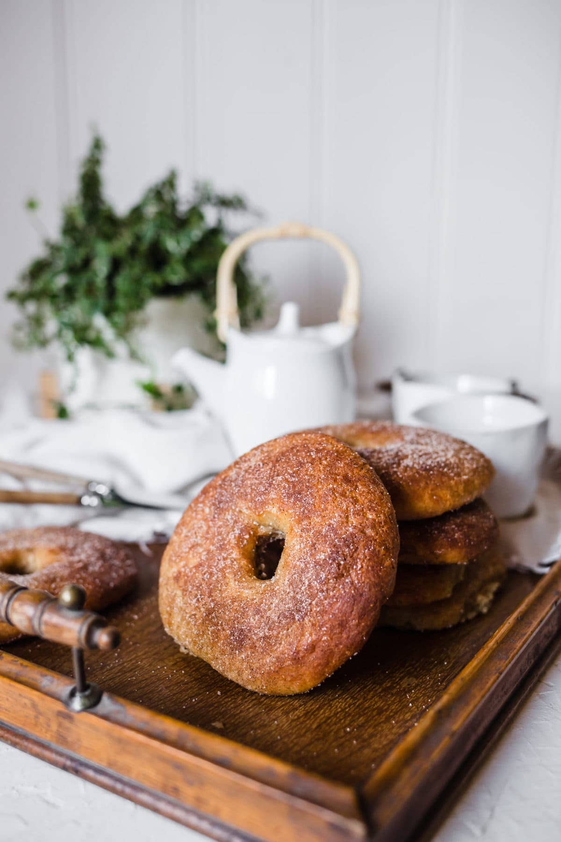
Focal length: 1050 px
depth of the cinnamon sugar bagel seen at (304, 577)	50 cm.
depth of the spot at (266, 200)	108 cm.
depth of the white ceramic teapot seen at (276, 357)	72 cm.
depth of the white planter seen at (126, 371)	89 cm.
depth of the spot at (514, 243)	95 cm.
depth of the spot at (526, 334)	97 cm.
